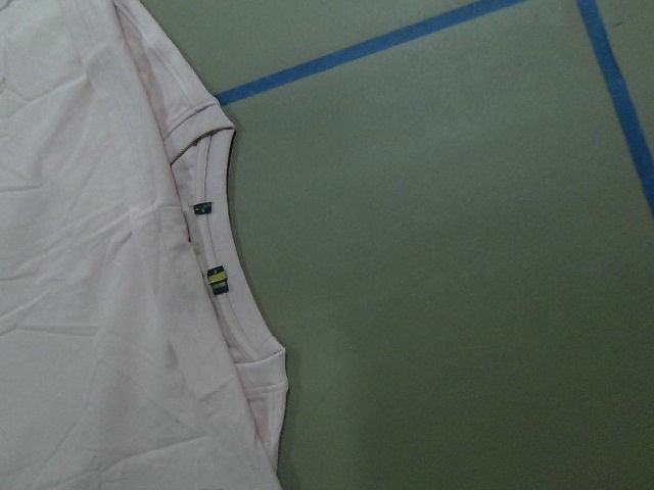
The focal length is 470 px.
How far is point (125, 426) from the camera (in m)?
0.320
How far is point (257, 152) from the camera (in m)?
0.318
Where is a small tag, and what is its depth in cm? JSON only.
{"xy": [217, 275], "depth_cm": 31.2}
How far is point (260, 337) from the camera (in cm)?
30.5
